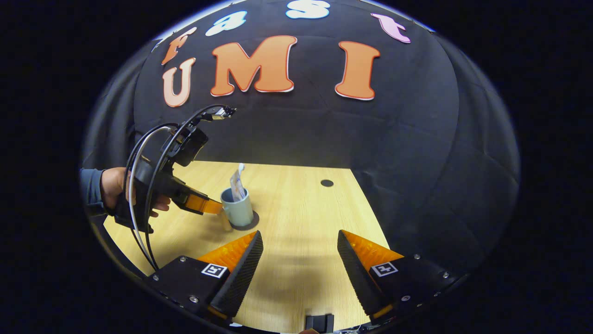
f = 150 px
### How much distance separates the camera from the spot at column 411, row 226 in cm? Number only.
52.5

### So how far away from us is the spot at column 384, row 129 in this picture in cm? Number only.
46.9

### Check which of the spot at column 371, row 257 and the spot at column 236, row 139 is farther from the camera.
spot at column 236, row 139

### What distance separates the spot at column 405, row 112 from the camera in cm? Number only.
40.9

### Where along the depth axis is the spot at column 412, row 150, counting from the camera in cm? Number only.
48.6

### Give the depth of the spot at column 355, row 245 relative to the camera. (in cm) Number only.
10.9

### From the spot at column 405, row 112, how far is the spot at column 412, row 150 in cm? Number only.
18.5

